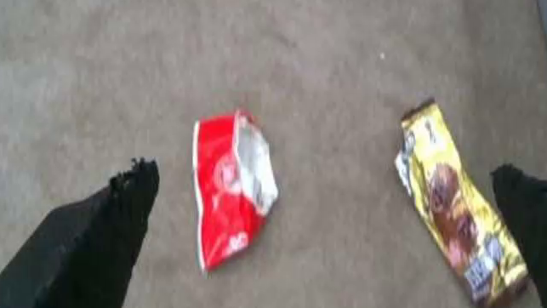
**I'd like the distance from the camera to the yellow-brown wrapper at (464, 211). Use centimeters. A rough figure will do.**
49 cm.

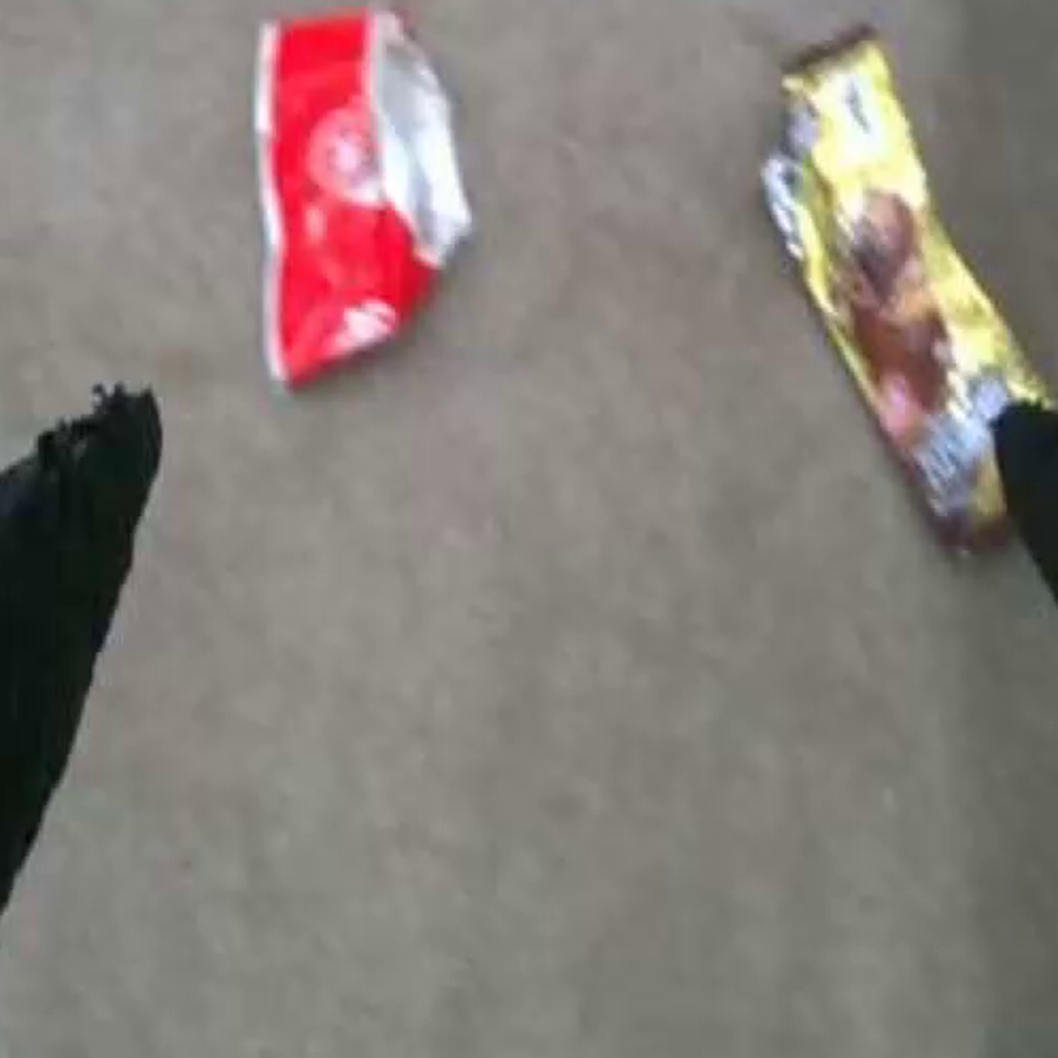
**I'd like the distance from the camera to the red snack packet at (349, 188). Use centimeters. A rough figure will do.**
48 cm.

